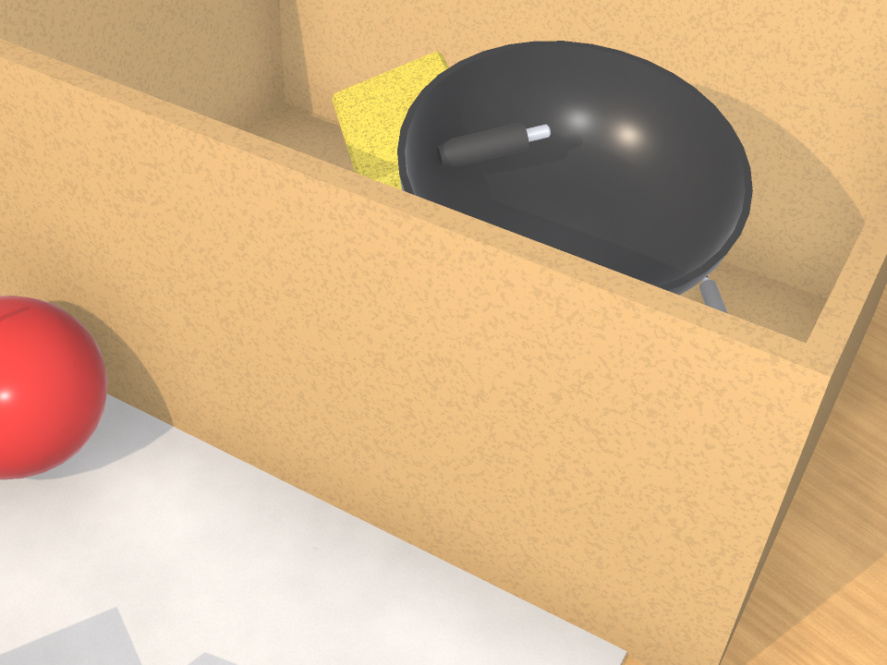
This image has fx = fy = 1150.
shallower of pixel (748, 605) and pixel (186, 140): pixel (186, 140)
more remote of pixel (27, 489) and pixel (698, 86): pixel (698, 86)
measured depth of the bowl @ (600, 163): 50.7 centimetres
depth to pixel (530, 80): 50.1 centimetres
camera depth of pixel (783, 76): 54.5 centimetres
pixel (127, 366) depth estimate: 50.8 centimetres
real distance pixel (186, 140) to the bowl @ (600, 163): 19.2 centimetres
